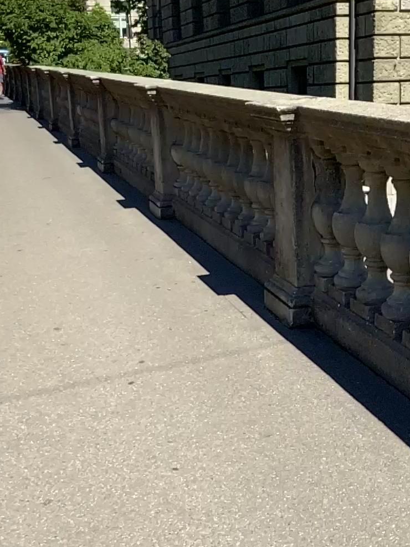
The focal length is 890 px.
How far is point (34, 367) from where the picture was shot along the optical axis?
157 inches

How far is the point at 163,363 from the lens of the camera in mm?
3945

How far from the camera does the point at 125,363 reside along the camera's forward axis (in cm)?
398

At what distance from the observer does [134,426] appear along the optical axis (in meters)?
3.30

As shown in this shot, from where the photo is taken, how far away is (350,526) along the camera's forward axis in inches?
97.5

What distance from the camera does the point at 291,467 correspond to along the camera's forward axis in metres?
2.86

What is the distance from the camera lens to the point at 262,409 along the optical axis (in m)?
3.35
